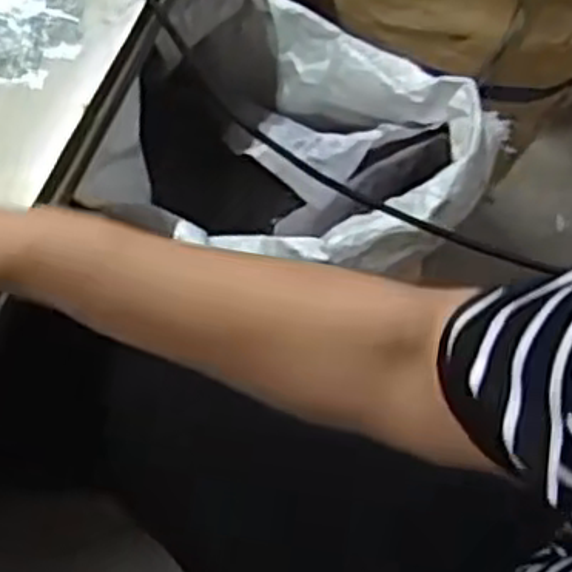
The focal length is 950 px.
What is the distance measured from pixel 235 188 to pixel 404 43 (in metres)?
0.230

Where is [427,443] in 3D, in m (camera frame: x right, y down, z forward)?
(0.064, 0.071, 0.458)

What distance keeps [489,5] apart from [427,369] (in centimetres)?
52.2

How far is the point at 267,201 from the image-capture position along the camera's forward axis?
0.870m

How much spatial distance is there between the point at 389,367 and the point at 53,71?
0.939 feet

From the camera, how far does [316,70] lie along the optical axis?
779 mm

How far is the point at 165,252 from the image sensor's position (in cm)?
44.6

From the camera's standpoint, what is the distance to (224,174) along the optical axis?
85.5cm

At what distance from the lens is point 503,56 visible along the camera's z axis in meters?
0.910

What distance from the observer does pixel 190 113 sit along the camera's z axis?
820 mm

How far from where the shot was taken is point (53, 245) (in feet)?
1.407

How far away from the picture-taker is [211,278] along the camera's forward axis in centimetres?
44.6

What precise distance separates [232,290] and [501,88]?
0.597 metres

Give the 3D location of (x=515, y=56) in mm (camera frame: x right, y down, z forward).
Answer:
(215, -218, 908)

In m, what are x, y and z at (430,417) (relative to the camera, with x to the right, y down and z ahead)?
(0.065, 0.059, 0.452)

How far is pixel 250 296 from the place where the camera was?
0.447 metres
